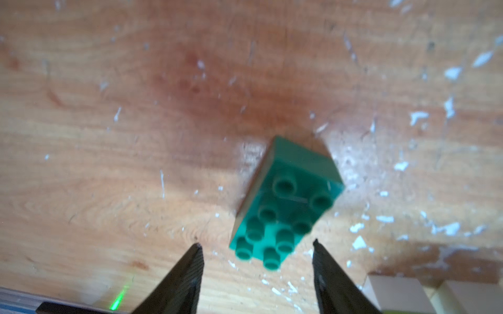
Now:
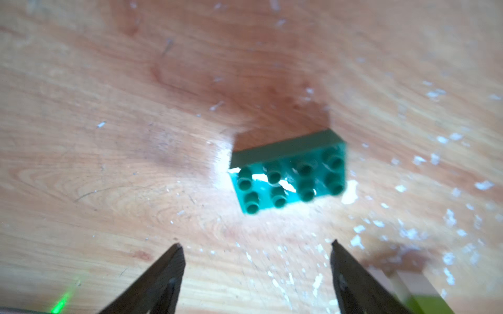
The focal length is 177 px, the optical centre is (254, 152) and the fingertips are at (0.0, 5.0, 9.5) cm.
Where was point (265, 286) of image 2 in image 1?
[266, 294]
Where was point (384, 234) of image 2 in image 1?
[403, 232]
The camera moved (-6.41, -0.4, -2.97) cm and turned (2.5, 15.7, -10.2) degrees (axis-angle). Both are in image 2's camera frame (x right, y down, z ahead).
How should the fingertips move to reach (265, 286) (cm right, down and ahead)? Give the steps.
Same point in image 1: (266, 294)
Lens distortion: small
With the camera's turn undone = (266, 294) rotated by (-2.5, -15.7, 10.2) degrees = (188, 309)
Disparity in x = 188 − 265 = -77 px
Pixels from centre = 188 − 254 = -66 px
Depth = (focal length × move right − pixels from centre × move ahead) / disparity = (177 × (-6.41) − (-66) × (-2.97)) / (-77) = (-1134.57 − 196.02) / (-77) = -1330.59 / (-77) = 17.3 cm
Right of the camera ≈ 1.1 cm
Down from the camera ≈ 12.4 cm
Offset = (right, down, depth) − fingertips = (1.1, 12.4, 17.3) − (0.0, 5.0, 9.5) = (1.1, 7.4, 7.8) cm
Between the fingers? no
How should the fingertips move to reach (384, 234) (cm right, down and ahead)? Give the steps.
Same point in image 1: (403, 232)
Lens distortion: small
With the camera's turn undone = (403, 232) rotated by (-2.5, -15.7, 10.2) degrees = (323, 246)
Disparity in x = 323 − 384 = -61 px
Pixels from centre = 323 − 254 = 69 px
Depth = (focal length × move right − pixels from centre × move ahead) / disparity = (177 × (-6.41) − 69 × (-2.97)) / (-61) = (-1134.57 − (-204.93)) / (-61) = -929.64 / (-61) = 15.2 cm
Right of the camera ≈ 11.2 cm
Down from the camera ≈ 6.7 cm
Offset = (right, down, depth) − fingertips = (11.2, 6.7, 15.2) − (0.0, 5.0, 9.5) = (11.2, 1.7, 5.7) cm
Between the fingers? no
